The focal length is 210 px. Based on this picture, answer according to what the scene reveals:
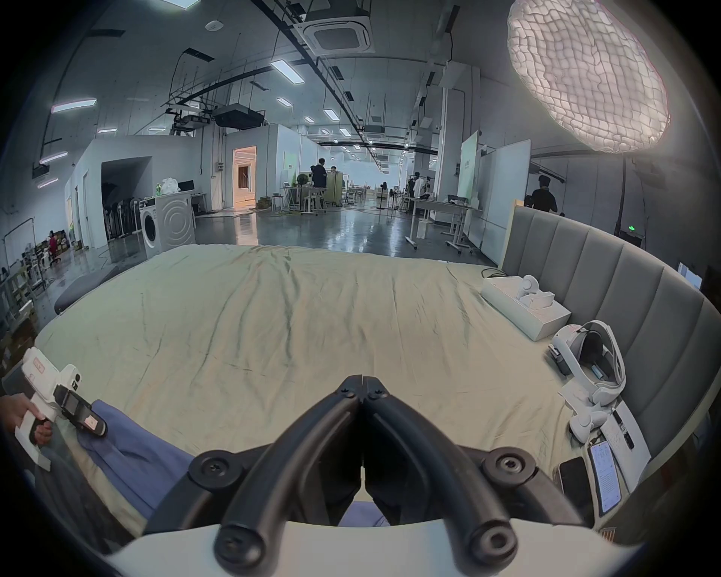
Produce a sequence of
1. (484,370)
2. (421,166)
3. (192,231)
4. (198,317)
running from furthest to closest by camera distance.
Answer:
1. (421,166)
2. (192,231)
3. (198,317)
4. (484,370)

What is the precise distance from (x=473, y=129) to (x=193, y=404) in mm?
6938

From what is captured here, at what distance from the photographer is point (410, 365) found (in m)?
0.396

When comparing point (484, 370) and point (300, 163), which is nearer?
point (484, 370)

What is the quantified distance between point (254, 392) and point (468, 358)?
43.0cm

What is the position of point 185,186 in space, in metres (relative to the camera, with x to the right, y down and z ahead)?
(-5.593, -3.258, 4.812)

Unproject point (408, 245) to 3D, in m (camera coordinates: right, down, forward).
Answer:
(0.741, -0.666, 3.226)

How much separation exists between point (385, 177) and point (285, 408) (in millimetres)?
6993

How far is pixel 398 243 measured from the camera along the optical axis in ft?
10.796

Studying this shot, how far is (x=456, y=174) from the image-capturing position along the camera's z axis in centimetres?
484.0

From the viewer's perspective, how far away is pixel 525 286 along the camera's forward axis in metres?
0.544

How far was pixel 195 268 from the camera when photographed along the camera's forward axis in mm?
733

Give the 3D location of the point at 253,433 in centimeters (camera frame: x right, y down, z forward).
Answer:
(-15.4, 20.9, 23.8)

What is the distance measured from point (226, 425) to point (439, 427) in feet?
1.069

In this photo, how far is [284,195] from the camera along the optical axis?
20.426 ft

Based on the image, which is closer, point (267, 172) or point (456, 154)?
point (456, 154)

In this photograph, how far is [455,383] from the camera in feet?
1.159

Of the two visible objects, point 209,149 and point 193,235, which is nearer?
point 193,235

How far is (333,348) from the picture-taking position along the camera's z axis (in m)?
0.425

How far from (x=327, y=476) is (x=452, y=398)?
1.122ft

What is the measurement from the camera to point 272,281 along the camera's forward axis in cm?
67.2

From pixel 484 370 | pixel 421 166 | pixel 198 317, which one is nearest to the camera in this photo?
pixel 484 370

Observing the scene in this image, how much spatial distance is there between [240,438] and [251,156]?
828.0 centimetres
